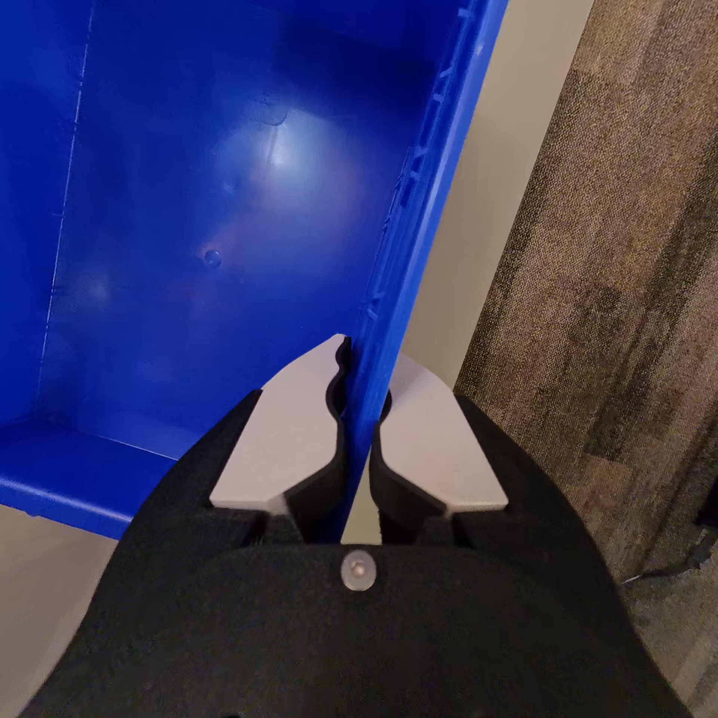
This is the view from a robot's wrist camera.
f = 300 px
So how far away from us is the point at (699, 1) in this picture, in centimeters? 77 cm
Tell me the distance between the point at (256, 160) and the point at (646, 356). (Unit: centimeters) 120 cm
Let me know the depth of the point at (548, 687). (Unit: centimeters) 4 cm
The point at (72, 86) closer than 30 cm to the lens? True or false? True
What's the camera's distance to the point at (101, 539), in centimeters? 21 cm
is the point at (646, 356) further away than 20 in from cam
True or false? True
